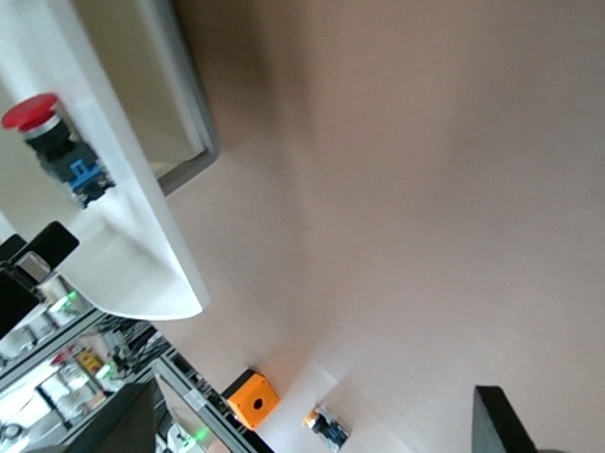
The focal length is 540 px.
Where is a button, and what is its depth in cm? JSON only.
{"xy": [52, 142], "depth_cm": 36.5}
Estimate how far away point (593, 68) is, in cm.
26.3
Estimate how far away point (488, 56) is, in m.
0.299
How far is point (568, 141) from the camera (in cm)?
29.6
